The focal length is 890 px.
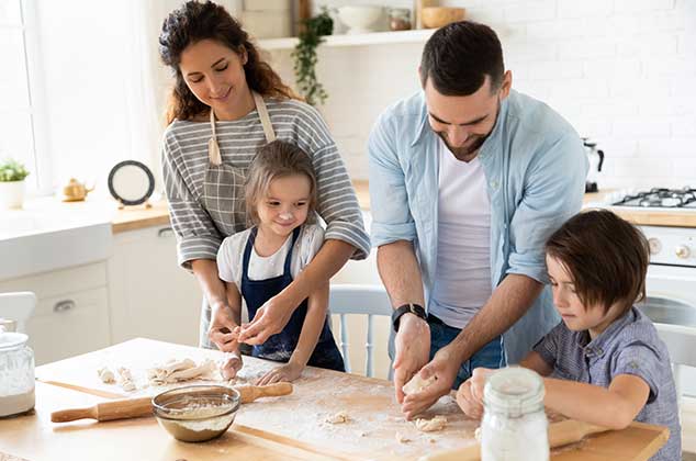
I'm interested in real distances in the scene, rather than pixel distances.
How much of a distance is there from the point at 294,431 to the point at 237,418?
0.13 metres

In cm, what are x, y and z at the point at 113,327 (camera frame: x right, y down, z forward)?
(-89, 37, 339)

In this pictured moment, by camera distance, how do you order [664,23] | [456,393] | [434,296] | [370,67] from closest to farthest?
[456,393] → [434,296] → [664,23] → [370,67]

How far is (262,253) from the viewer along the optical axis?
82.7 inches

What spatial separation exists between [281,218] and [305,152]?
202 mm

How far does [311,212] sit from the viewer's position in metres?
2.12

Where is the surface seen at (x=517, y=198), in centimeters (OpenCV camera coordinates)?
(36, -7, 190)

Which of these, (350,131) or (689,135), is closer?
(689,135)

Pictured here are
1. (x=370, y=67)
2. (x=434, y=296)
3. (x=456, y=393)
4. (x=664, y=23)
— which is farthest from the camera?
(x=370, y=67)

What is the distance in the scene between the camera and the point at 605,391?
59.5 inches

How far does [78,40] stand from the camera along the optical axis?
410 centimetres

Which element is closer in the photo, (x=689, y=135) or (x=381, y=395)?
(x=381, y=395)

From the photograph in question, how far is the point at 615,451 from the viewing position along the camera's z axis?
1.45 meters

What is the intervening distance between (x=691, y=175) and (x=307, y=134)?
2185 millimetres

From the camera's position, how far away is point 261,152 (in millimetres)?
2055

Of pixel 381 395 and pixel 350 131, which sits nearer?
pixel 381 395

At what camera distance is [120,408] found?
166cm

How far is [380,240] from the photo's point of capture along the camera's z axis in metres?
2.05

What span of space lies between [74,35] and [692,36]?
106 inches

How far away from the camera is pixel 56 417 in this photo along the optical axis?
5.40 feet

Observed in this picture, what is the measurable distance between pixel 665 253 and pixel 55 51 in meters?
2.74

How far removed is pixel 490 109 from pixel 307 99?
2849 millimetres

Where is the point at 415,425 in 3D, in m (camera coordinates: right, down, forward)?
(0.12, 0.35, 1.60)
